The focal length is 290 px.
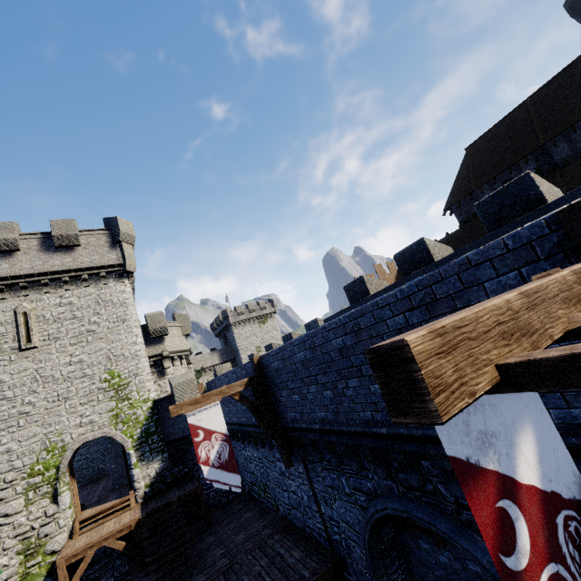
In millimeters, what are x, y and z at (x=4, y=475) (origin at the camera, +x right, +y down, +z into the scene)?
(-14057, 9067, 14258)

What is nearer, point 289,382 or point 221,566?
point 289,382

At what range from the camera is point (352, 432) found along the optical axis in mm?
7000

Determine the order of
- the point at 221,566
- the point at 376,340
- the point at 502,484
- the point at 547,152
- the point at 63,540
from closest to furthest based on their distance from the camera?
the point at 502,484, the point at 376,340, the point at 221,566, the point at 63,540, the point at 547,152

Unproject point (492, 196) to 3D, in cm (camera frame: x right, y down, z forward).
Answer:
(514, -239, 739)

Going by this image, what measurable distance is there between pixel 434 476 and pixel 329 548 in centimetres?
690

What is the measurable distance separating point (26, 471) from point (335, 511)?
15.8 metres

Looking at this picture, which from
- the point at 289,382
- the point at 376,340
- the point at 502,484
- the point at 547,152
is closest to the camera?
the point at 502,484

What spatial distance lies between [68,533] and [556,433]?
20909 mm

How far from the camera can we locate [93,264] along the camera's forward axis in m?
19.0

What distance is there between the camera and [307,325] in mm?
15609

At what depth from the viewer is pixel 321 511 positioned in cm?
1008

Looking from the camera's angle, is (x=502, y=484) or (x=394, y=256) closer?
(x=502, y=484)

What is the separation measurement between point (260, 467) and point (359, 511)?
7.83 m

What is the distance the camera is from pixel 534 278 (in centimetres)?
227

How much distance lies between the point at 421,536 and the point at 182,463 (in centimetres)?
1479

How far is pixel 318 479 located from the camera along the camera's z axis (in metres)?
9.92

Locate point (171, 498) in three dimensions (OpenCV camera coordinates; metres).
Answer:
(-6.00, 10.48, 14.61)

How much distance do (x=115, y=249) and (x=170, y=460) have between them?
14.2 m

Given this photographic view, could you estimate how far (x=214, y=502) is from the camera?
55.8ft

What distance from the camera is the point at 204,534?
47.0 feet

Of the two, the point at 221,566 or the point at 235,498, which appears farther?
the point at 235,498

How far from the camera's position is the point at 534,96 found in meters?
26.4
